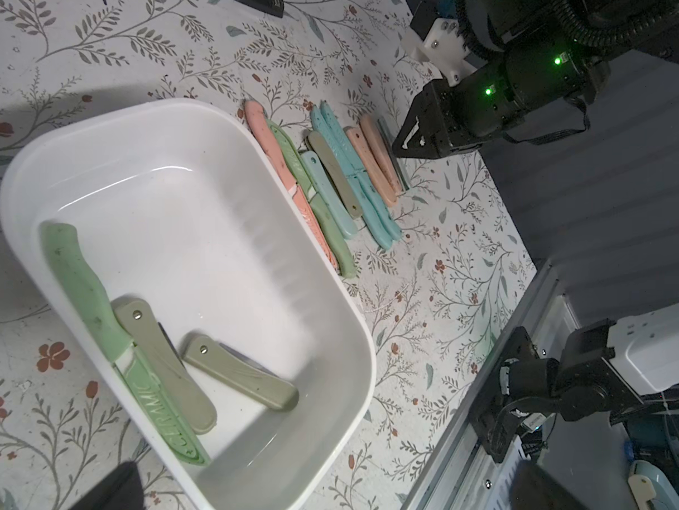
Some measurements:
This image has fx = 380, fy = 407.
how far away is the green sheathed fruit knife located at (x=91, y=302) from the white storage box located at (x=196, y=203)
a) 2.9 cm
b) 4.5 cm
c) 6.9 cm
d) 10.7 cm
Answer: d
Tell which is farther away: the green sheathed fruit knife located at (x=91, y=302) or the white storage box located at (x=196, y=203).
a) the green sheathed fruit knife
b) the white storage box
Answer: b
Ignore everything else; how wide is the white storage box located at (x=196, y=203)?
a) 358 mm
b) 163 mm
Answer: b
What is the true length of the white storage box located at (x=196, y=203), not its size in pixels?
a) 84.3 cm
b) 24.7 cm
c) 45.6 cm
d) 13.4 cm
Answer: b
